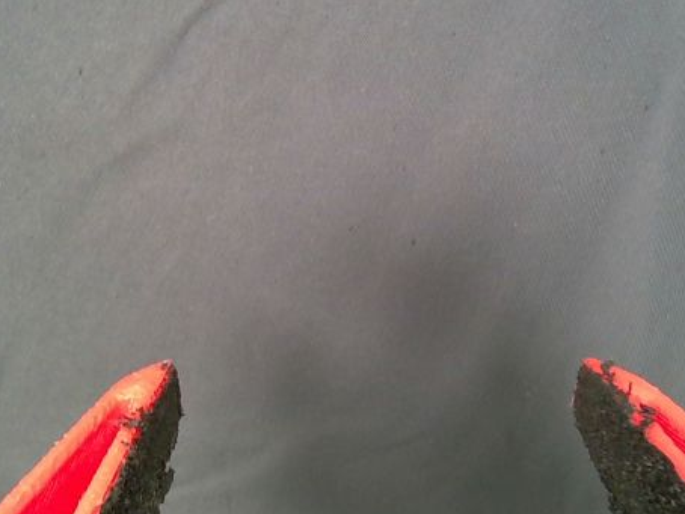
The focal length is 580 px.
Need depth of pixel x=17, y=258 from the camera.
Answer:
0.154 m
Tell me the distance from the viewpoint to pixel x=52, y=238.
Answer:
0.154 m
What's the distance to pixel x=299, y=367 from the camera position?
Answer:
0.162 m
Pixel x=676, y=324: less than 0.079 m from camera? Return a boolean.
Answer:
False
